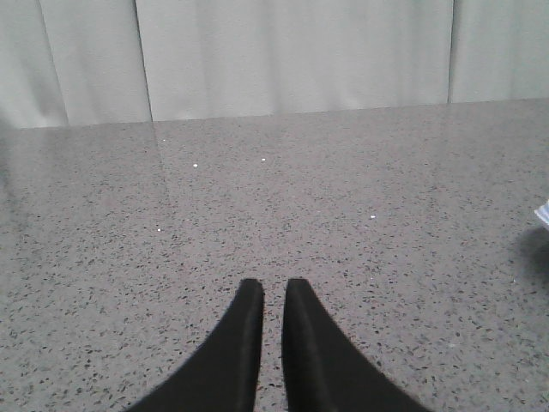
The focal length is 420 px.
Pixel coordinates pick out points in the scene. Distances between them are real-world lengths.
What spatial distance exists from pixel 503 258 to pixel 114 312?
9.33 inches

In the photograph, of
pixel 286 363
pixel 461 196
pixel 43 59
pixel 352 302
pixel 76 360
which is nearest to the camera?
pixel 286 363

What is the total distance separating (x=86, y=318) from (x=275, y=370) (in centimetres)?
11.3

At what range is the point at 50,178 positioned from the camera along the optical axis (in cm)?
43.1

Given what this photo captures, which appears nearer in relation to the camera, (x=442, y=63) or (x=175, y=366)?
(x=175, y=366)

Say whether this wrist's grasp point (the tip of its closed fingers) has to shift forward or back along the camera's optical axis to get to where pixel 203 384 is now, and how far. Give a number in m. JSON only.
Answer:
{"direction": "back", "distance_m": 0.049}

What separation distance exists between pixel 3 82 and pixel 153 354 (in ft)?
1.82

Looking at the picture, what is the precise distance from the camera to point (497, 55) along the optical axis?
1.990 ft

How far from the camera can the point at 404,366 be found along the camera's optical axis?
196 mm

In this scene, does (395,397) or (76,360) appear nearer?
(395,397)

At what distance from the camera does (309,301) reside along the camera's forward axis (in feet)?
0.32

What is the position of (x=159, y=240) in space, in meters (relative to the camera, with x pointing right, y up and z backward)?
(-0.085, -0.038, -0.309)

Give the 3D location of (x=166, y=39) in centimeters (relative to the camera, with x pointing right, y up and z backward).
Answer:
(-14.5, 20.0, -57.1)

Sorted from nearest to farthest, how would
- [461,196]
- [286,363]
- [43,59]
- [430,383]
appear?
[286,363], [430,383], [461,196], [43,59]

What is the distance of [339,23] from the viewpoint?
58.8cm

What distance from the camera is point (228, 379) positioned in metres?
0.07

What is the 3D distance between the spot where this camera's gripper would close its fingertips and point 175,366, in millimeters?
110

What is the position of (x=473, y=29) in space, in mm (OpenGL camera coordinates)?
(275, 220, -590)

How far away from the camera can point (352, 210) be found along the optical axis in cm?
33.6

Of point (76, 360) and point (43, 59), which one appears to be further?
point (43, 59)

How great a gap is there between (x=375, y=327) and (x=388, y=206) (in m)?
0.14

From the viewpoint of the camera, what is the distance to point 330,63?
0.61 metres

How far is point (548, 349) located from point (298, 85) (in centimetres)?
49.4

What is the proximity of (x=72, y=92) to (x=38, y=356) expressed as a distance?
476 mm

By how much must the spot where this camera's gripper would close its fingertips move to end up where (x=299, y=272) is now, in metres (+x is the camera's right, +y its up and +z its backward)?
(0.016, -0.019, -0.148)

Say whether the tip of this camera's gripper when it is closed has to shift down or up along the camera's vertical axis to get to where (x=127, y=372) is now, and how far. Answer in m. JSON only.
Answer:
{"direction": "down", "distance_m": 0.053}

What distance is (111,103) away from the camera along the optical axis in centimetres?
60.9
